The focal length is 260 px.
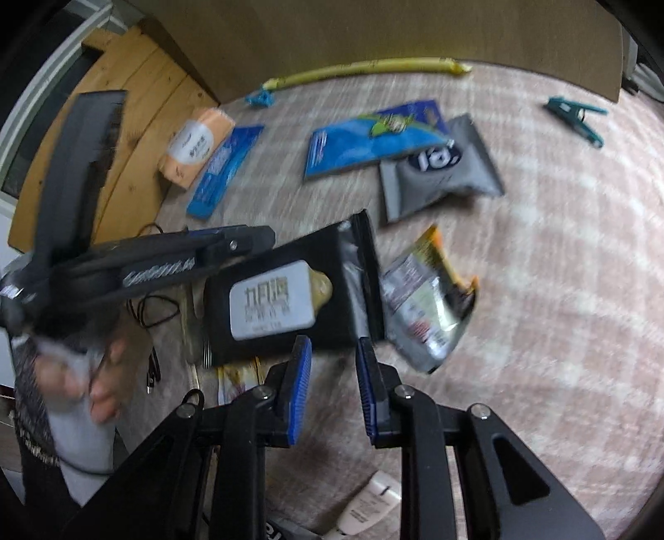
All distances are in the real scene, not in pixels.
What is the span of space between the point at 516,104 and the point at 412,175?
0.387 feet

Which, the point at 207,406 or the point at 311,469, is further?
the point at 207,406

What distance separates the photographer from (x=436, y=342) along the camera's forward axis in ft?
0.375

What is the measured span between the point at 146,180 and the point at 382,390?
42.0 cm

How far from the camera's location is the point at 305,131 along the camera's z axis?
20.8 cm

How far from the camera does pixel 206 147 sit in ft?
0.869

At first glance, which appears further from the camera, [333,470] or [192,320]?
[192,320]

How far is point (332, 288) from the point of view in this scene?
130mm

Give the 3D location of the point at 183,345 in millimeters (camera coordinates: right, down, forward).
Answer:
(-145, 66, 212)

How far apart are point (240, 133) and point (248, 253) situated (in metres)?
0.193

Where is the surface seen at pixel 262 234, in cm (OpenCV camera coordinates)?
(-4.8, -3.0, 16.8)

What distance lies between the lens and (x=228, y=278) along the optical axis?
0.558ft

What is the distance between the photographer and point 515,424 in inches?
3.50

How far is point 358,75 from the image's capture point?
20.2 cm

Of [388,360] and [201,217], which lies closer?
[388,360]

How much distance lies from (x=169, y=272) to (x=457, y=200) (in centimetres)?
15.2

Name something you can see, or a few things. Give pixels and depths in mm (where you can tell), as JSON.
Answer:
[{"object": "crumpled silver-orange snack packet", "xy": [428, 303], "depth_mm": 120}, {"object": "green clip", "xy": [577, 121]}, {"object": "black pouch", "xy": [291, 295], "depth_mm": 144}, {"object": "white tube", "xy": [369, 507]}, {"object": "blue packet", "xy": [365, 137], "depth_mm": 165}, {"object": "grey packet", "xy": [440, 166], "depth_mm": 133}]

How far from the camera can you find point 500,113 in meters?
0.129
